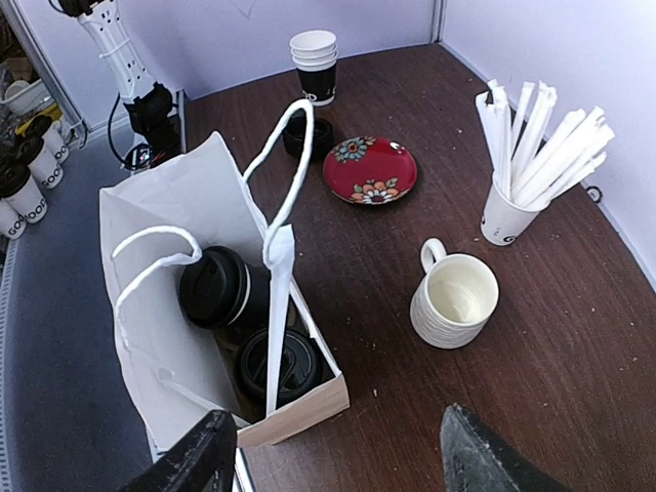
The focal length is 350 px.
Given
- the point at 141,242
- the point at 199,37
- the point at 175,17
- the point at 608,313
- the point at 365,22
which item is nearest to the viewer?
the point at 141,242

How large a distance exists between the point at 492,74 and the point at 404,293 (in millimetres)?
627

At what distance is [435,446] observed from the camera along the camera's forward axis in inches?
14.16

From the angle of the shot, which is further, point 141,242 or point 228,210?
point 228,210

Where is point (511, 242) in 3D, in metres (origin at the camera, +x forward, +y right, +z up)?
(0.496, 0.280, 0.002)

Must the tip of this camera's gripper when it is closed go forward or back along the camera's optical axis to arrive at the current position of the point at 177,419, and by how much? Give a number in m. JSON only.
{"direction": "forward", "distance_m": 0.090}

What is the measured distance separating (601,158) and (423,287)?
0.259 metres

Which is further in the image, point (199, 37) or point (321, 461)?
point (199, 37)

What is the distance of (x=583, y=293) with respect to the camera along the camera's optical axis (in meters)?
0.441

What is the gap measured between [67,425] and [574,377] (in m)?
0.750

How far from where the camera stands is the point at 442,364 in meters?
0.414

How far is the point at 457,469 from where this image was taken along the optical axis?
0.267ft

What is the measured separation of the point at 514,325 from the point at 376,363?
0.200 m

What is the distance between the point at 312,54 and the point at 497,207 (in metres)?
0.422

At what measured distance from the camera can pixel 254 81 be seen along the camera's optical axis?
2.514 ft

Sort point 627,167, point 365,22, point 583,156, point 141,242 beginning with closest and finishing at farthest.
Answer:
point 141,242 < point 583,156 < point 627,167 < point 365,22

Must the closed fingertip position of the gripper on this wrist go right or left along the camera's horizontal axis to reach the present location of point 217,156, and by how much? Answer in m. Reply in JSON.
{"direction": "left", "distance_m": 0.093}

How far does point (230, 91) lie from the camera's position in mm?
752

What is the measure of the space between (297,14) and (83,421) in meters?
0.940

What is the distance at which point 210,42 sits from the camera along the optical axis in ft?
2.323

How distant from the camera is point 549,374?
0.387 m

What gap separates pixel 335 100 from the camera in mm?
697

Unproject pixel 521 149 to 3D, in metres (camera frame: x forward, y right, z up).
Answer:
(0.409, 0.253, 0.127)

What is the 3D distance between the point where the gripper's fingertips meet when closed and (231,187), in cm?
23.4

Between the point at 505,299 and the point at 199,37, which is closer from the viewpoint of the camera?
the point at 505,299

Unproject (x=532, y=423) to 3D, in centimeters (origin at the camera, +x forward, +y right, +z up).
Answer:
(35.7, 25.8, -23.3)

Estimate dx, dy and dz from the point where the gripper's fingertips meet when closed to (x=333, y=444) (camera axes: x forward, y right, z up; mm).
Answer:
(279, -1, -187)
